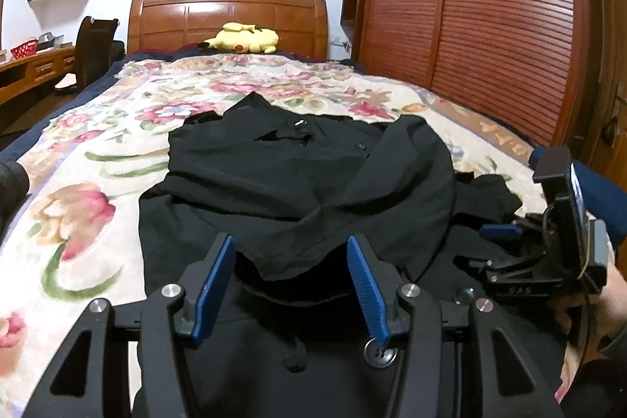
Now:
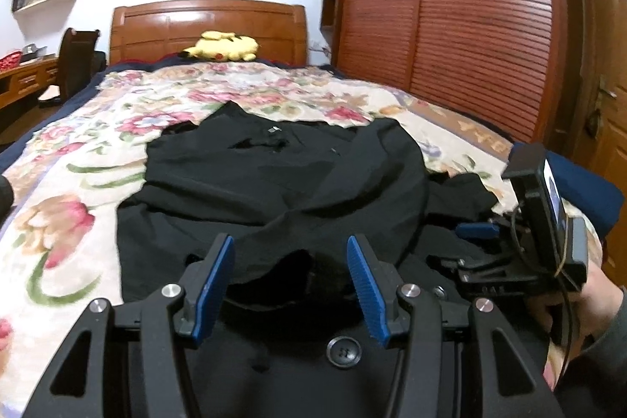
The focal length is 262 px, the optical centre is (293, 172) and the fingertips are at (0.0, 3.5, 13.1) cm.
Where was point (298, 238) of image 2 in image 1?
[333, 234]
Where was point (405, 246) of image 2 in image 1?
[437, 245]
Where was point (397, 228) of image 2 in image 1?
[429, 226]
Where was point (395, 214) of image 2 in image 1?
[426, 213]
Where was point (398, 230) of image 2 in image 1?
[430, 229]
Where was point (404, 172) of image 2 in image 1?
[433, 171]
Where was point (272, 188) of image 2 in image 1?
[302, 182]
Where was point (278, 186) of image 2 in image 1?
[307, 180]
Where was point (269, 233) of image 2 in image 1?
[303, 228]
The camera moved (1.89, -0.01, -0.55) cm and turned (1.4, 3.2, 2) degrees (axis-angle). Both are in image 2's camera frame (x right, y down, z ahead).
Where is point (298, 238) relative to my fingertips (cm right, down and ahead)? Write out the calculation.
Match in image 1: (333, 234)
Lens distortion: small
Corrected for the turn = (333, 234) rotated by (-1.4, -3.2, -2) degrees = (321, 239)
Parallax in x = 321 - 298 = 23 px
Pixels from centre = 321 - 293 = 28 px
Depth = (focal length · move right - pixels from centre · move ahead) / parallax = (262 · 1.89 - 28 · (-0.55)) / 23 = (495.18 - (-15.4)) / 23 = 510.58 / 23 = 22.2 cm
Right of the camera ≈ 0.5 cm
Down from the camera ≈ 5.8 cm
Offset = (right, down, depth) - fingertips = (0.5, 5.8, 22.2) - (0.0, 3.5, 13.1) = (0.5, 2.3, 9.1) cm
Between the fingers? no
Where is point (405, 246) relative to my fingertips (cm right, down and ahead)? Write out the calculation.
Match in image 1: (437, 245)
Lens distortion: too large to triangulate
Depth ≈ 23.4 cm
Right of the camera ≈ 11.1 cm
Down from the camera ≈ 7.3 cm
Offset = (right, down, depth) - fingertips = (11.1, 7.3, 23.4) - (0.0, 3.5, 13.1) = (11.1, 3.8, 10.3) cm
Between the fingers? no
